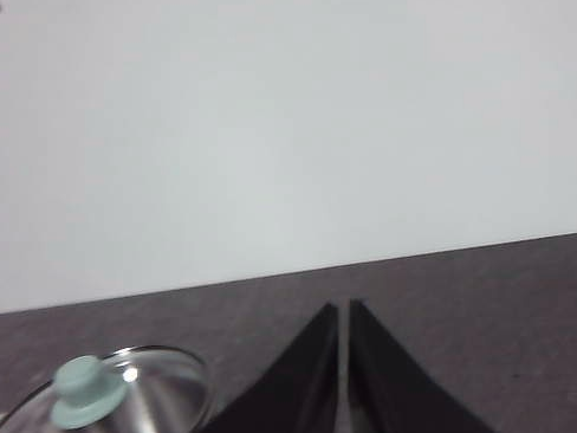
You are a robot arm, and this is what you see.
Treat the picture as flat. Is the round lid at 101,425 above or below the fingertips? below
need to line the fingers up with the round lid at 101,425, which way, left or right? left
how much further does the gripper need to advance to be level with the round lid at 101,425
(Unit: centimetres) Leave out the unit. 16.8
